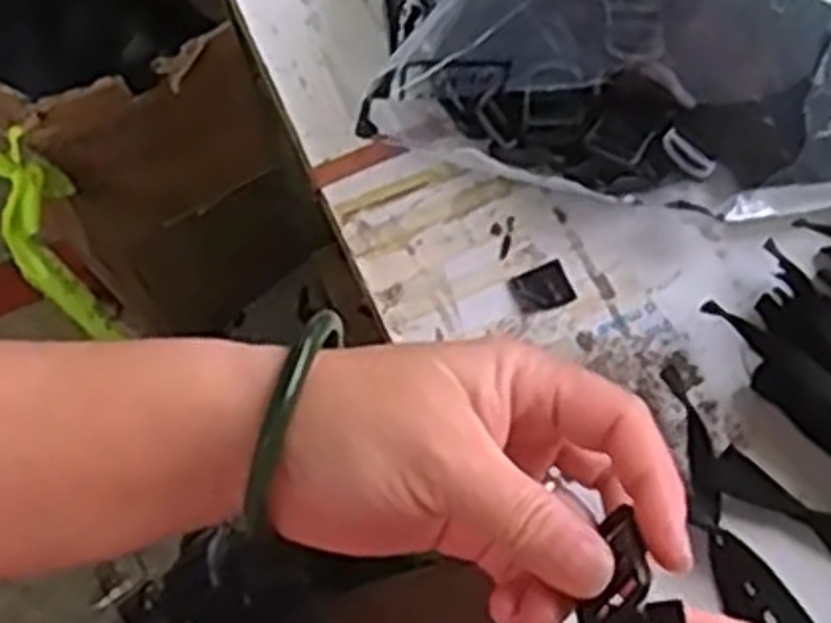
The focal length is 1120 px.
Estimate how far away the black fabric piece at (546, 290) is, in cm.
47.7
